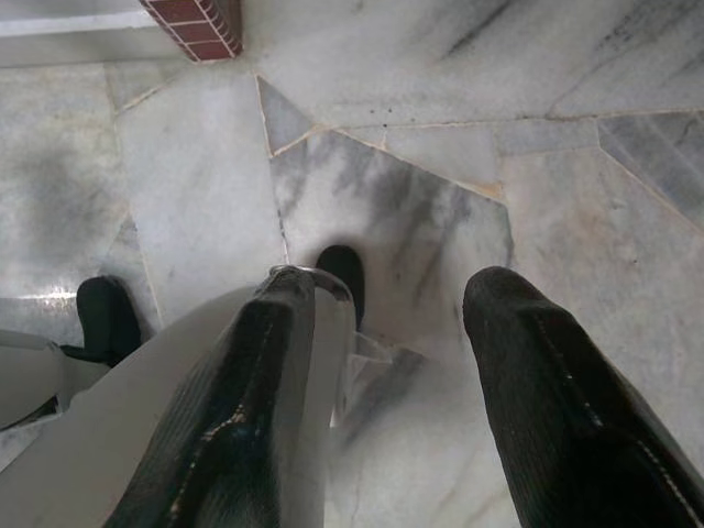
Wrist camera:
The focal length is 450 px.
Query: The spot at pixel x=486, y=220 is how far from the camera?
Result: 63.1 centimeters
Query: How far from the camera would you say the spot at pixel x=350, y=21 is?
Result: 62.3 centimeters
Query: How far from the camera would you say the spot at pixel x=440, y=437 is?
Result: 63.6 centimeters
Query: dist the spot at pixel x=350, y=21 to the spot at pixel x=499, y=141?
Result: 27.1 centimeters
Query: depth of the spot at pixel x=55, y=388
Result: 42.3 centimeters
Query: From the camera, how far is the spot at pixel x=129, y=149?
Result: 63.7 centimeters
